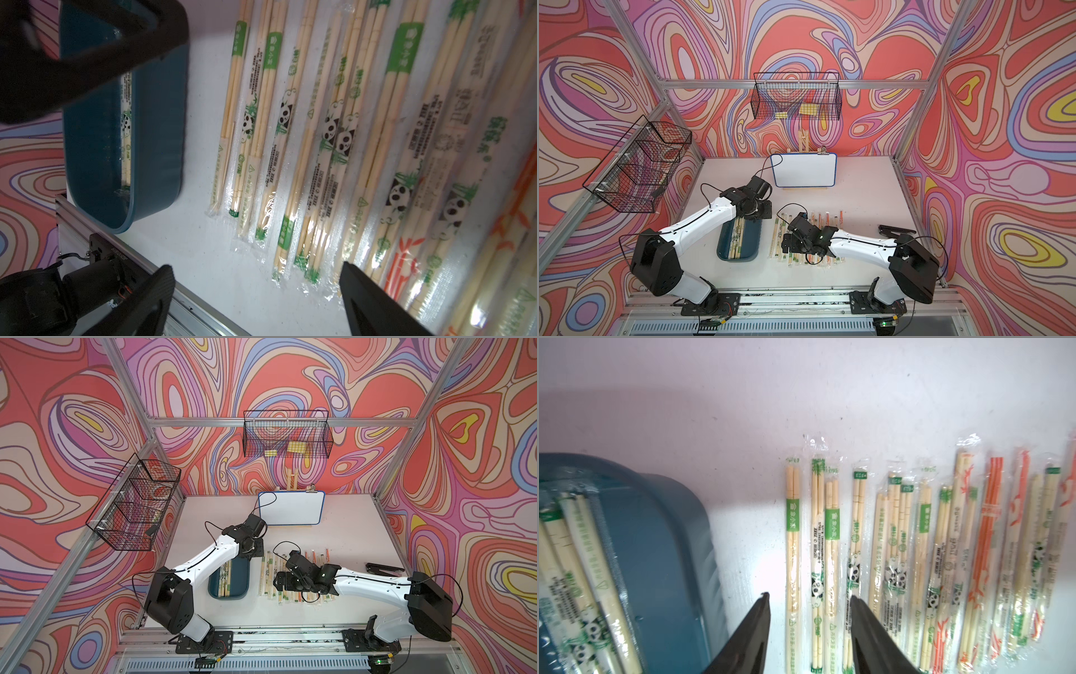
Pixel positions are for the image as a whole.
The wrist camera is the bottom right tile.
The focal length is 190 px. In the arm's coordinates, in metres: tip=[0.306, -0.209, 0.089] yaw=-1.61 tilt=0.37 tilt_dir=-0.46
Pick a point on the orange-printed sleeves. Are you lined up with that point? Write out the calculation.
Orange-printed sleeves: at (988, 526)
Spot straight below the gripper: (795, 552)
Error right in the picture: about 0.196 m
Error up in the picture: about 0.014 m
Picture right, in the arm's axes = (cos(yaw), sin(yaw)) = (cos(-1.61), sin(-1.61)) = (-0.039, -0.999)
Picture up, in the arm's axes = (-sin(yaw), cos(yaw)) = (0.999, -0.039)
Move = error right * picture right + error up * picture up = 0.196 * (-0.039, -0.999) + 0.014 * (0.999, -0.039) = (0.006, -0.196) m
Target = tip + move = (0.306, -0.209) + (0.006, -0.196) = (0.312, -0.405) m
Distance to move = sqrt(0.006^2 + (-0.196)^2) = 0.196 m
Lined up (within 0.02 m)? 0.196 >= 0.02, so no
